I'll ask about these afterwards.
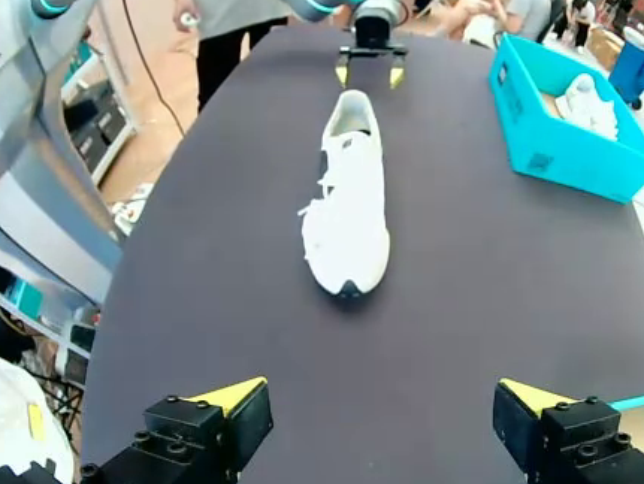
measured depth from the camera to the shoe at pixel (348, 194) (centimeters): 36.2
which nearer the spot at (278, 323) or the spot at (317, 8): spot at (278, 323)
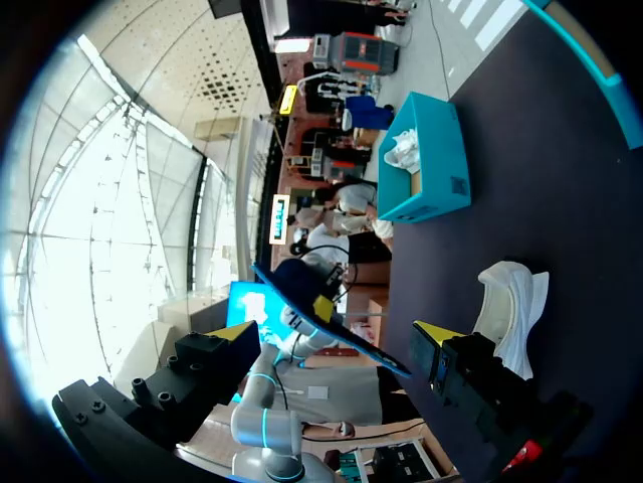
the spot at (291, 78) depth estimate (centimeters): 479.1
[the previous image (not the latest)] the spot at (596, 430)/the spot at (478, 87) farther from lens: spot at (478, 87)
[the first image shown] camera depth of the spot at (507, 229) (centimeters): 42.1
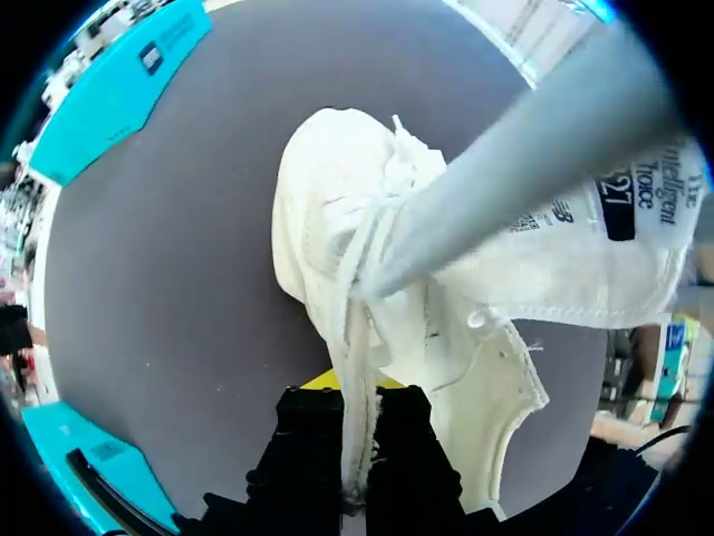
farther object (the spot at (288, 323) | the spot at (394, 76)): spot at (394, 76)
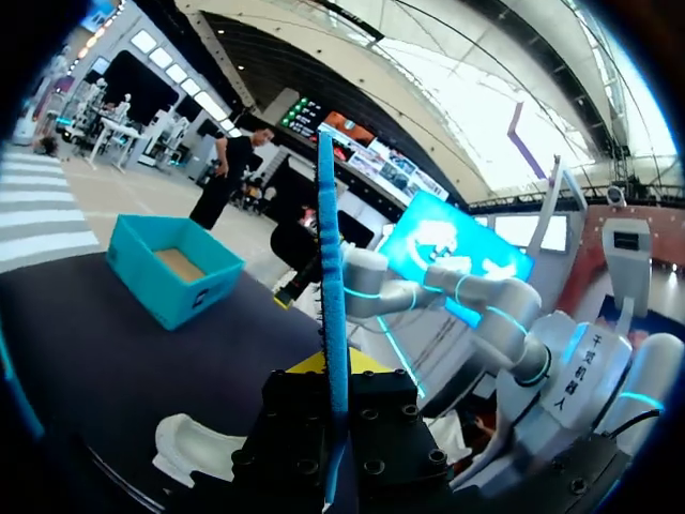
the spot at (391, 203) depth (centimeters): 642.6
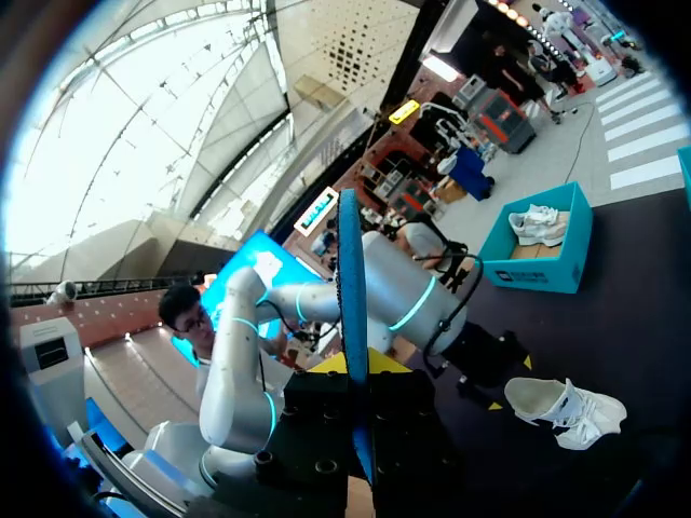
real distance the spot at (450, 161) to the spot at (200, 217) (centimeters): 556.7
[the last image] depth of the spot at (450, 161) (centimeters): 313.1
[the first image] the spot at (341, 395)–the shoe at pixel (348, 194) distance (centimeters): 23.1
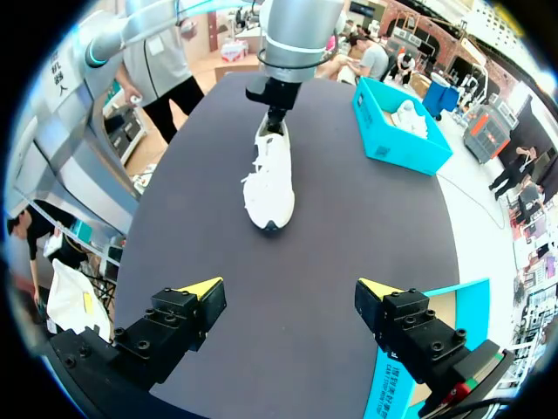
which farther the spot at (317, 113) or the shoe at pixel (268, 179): spot at (317, 113)
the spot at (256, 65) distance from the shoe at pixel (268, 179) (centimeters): 196.8
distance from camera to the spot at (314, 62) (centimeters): 21.3
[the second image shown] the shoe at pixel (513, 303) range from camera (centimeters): 20.0
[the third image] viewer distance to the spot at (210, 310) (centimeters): 15.9
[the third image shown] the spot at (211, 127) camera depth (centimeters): 18.1
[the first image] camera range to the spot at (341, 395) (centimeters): 32.9
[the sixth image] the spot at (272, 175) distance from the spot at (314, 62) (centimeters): 22.5
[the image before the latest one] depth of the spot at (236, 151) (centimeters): 435.3
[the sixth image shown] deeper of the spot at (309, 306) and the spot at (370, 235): spot at (370, 235)
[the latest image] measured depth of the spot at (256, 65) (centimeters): 149.3
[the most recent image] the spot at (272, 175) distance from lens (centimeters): 35.3
